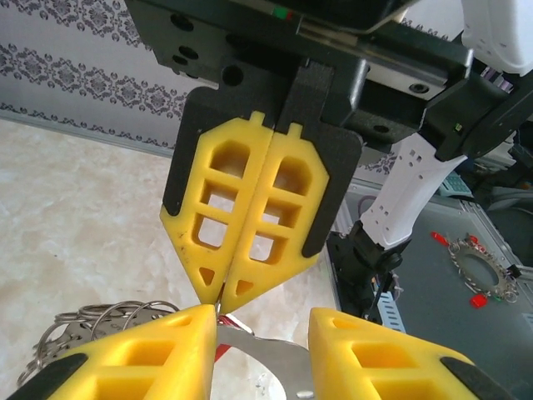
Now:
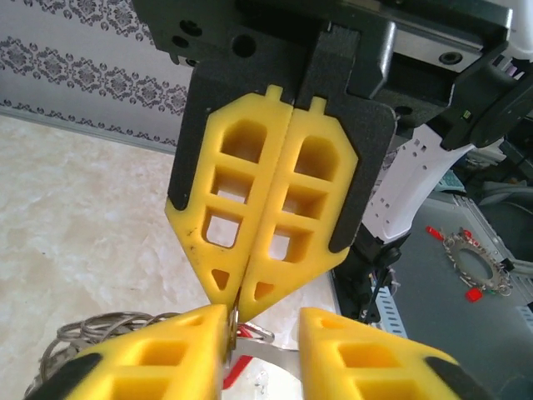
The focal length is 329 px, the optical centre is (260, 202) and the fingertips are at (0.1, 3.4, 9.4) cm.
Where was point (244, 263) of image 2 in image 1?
[228, 263]
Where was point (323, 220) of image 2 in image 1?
[297, 229]
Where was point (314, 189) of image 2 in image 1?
[290, 202]
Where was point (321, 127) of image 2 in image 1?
[297, 149]
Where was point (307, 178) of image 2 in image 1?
[284, 193]
